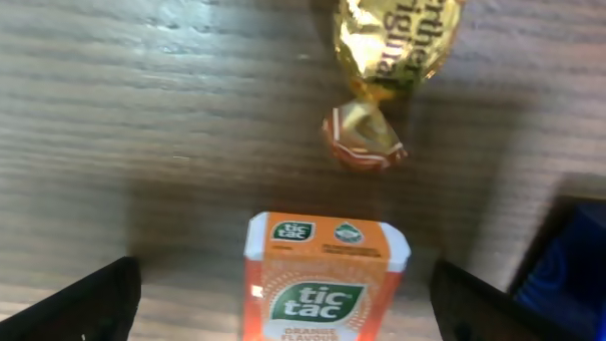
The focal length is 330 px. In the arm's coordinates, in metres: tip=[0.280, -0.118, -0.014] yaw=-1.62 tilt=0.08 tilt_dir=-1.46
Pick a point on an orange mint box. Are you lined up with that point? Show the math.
Orange mint box: pixel (326, 272)
Where the gripper would land: (279, 281)
Offset right in the image ≈ 0.011 m
Offset up in the image ≈ 0.018 m
Image right, in the arm's axes = (cos(yaw), sin(yaw)) = (cos(-1.62), sin(-1.62)) = (-0.049, -0.999)
Image up, in the arm's axes = (-sin(yaw), cos(yaw)) = (0.999, -0.049)
Move = offset right × image right + offset up × image up = 0.011 × (-0.049, -0.999) + 0.018 × (0.999, -0.049) = (0.017, -0.012) m
Target = tip + move = (0.280, -0.118) + (0.017, -0.012) = (0.297, -0.130) m
Length of the move = √(0.017² + (-0.012)²) = 0.021 m
Lined up (within 0.02 m)? 0.021 ≥ 0.02, so no
